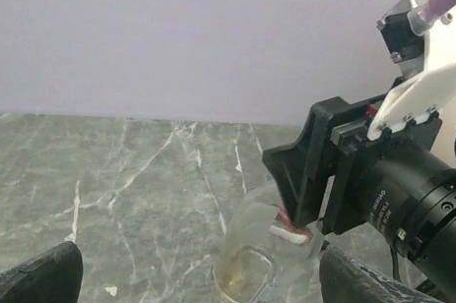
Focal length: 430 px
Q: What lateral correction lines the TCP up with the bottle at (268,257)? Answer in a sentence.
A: The sideways correction needed to align the end effector with the bottle at (268,257) is 5.4 cm right.
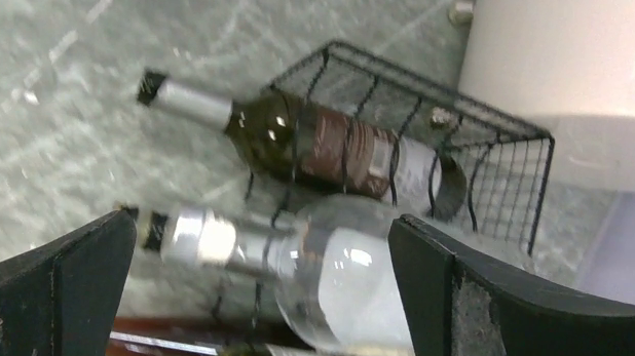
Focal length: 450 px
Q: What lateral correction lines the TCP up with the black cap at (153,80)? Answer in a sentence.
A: The sideways correction needed to align the end effector with the black cap at (153,80) is 8.5 cm left.
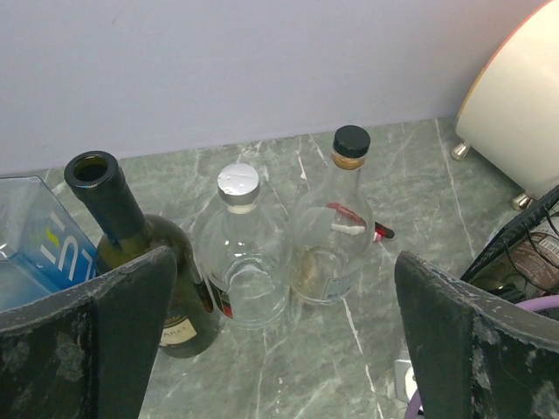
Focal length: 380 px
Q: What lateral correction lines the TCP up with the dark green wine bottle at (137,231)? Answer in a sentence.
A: The sideways correction needed to align the end effector with the dark green wine bottle at (137,231) is 10.7 cm left.
